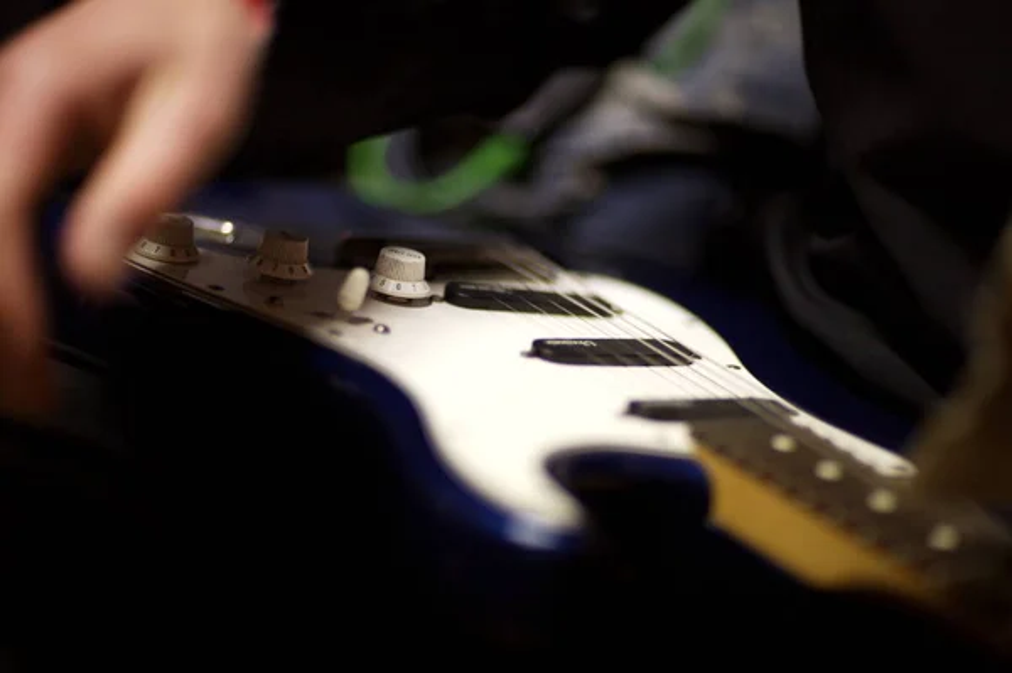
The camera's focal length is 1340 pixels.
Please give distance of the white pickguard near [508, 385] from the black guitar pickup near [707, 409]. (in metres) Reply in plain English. They're about 0.075 m apart.
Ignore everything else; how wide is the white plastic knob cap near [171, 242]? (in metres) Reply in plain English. About 0.026 m, judging by the image.
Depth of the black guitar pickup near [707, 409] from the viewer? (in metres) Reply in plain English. Roughly 0.504 m from the viewpoint.
